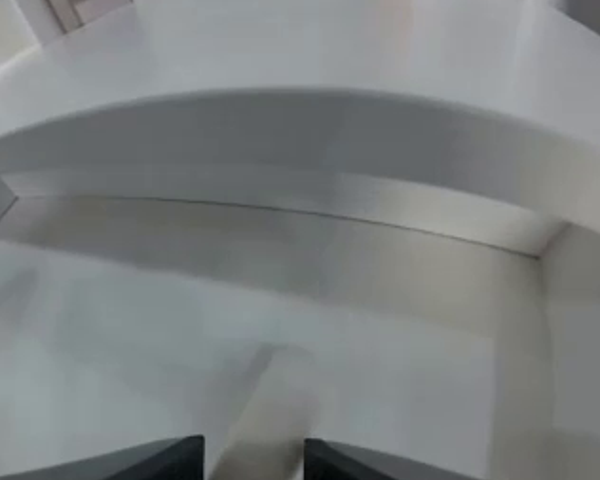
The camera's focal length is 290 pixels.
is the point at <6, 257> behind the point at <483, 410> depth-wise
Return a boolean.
true

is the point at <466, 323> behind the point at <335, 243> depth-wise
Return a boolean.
false

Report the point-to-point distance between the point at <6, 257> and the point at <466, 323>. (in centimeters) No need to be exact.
40

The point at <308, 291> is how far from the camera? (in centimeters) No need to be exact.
17

